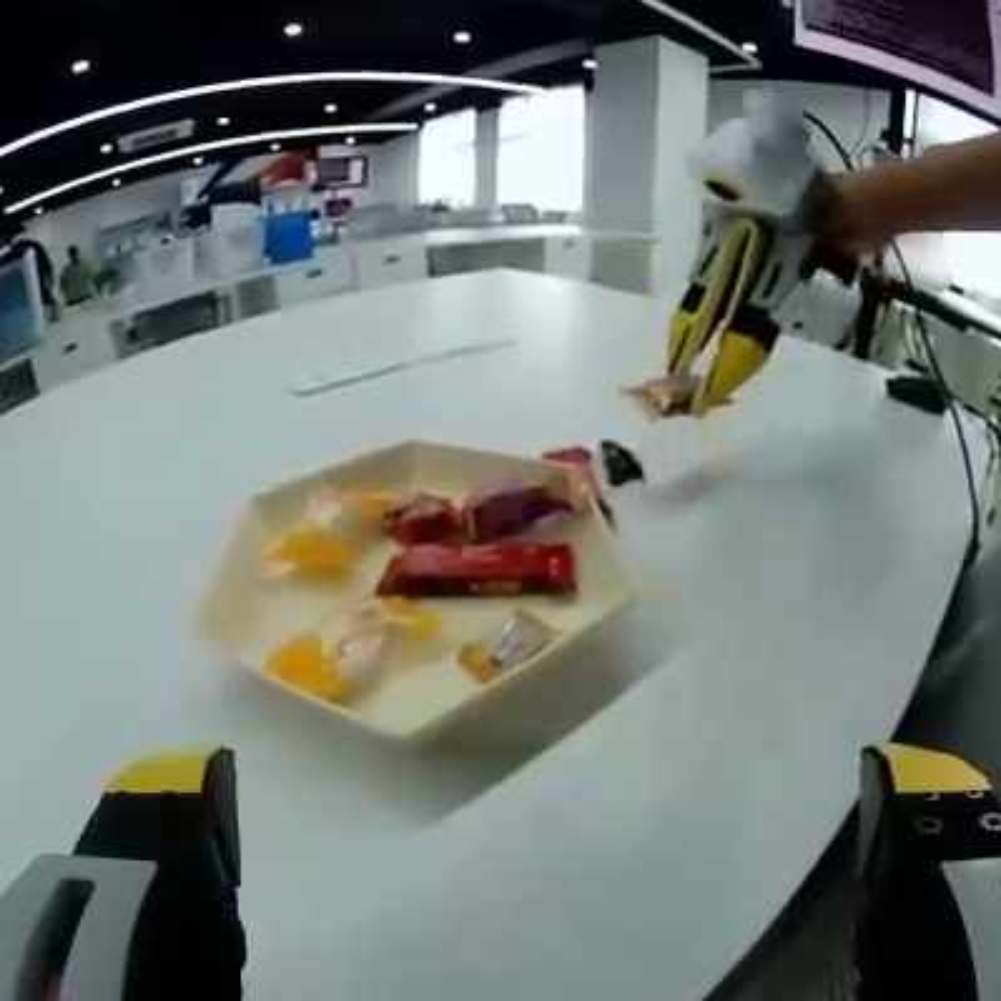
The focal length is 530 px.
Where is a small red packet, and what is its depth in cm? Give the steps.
Position in the image: (430, 570)
Edges: (384, 572), (572, 567)
Size in the image = sqrt((572 - 384)^2 + (572 - 567)^2) = 188 px
Physical size ≈ 9.4 cm
Depth = focal length * physical size / size in the image = 530 * 9.4 / 188 = 26.5 cm
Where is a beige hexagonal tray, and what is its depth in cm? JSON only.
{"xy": [252, 608], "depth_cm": 23.5}
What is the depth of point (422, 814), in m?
0.171
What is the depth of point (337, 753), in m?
0.190
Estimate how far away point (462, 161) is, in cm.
541.7
